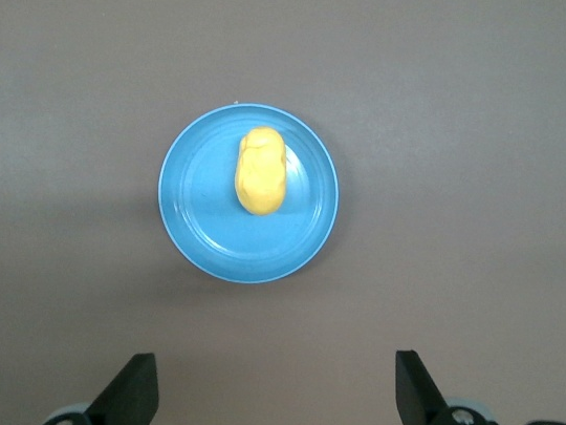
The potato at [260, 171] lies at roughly 16.4 inches from the camera.
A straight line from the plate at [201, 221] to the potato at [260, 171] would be 4.0 inches long.
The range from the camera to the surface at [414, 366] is 5.2 inches.
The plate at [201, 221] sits 18.4 inches from the camera.
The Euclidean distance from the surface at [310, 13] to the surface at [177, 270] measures 12.9 inches.
